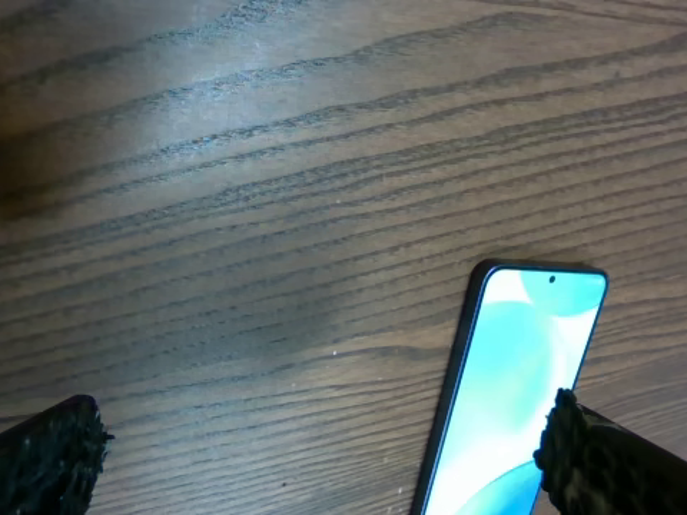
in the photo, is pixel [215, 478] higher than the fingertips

No.

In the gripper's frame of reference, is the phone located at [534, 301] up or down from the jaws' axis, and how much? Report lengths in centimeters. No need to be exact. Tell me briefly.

Move the gripper 3 centimetres down.

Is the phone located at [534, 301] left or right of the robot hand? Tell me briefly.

Easy: right.

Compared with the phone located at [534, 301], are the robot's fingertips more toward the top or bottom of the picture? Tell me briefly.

The robot's fingertips are nearer the bottom of the picture than the phone located at [534, 301].

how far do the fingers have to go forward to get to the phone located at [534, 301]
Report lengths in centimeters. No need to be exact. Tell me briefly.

About 10 centimetres.

